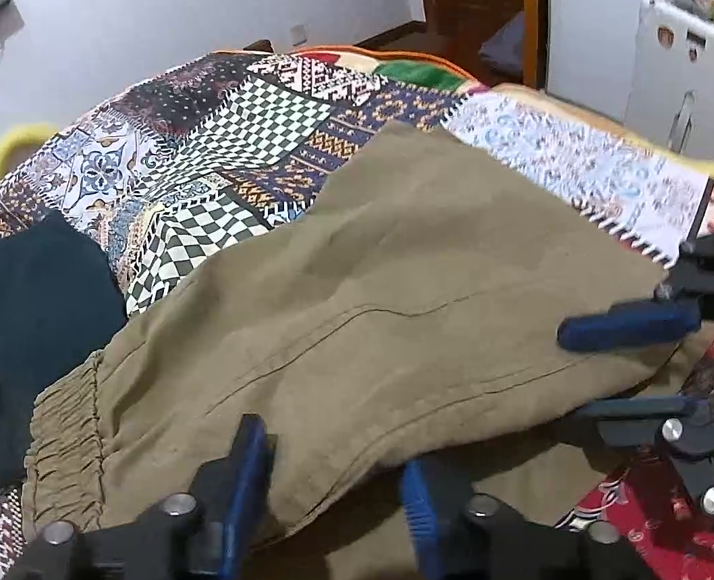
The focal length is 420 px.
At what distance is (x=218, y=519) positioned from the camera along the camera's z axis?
0.226 ft

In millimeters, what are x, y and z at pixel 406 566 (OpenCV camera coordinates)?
(17, 87, 110)

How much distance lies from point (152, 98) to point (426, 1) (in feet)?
6.656

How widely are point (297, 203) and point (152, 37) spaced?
1374 mm

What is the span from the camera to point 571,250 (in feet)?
0.743

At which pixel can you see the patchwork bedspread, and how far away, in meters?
(221, 156), 0.498 meters

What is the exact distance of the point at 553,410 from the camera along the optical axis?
0.409ft

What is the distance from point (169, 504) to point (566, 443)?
135 mm

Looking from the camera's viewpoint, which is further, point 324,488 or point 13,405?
point 13,405

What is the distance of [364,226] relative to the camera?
22.2 cm

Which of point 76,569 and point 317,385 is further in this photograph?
point 317,385

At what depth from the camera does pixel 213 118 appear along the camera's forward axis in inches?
23.01

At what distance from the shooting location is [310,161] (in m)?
0.471

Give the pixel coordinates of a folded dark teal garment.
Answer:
(38, 319)

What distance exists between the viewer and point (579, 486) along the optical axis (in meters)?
0.125

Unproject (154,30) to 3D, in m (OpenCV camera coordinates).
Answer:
(-0.726, -0.989, 1.185)

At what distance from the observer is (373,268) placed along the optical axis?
208 mm

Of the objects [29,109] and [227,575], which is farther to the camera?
[29,109]

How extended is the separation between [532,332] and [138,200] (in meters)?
0.461
